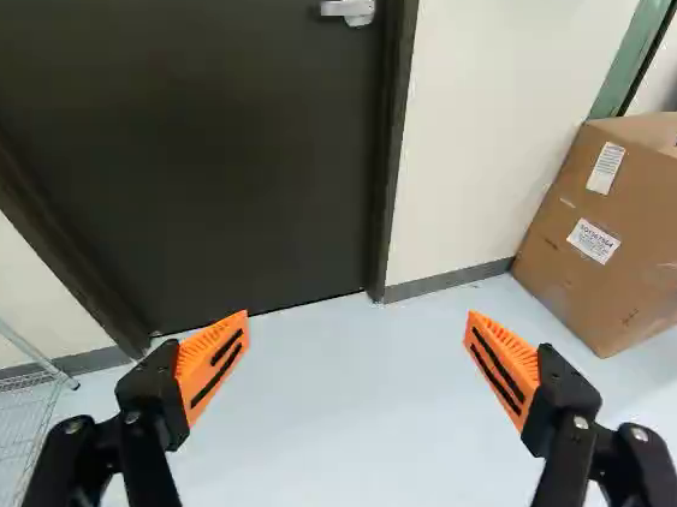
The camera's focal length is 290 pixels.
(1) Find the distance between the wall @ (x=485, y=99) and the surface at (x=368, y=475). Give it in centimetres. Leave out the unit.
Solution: 105.3
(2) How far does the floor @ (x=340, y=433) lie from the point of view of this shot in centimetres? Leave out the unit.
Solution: 81.6
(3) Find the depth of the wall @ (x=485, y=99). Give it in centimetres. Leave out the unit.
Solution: 76.9
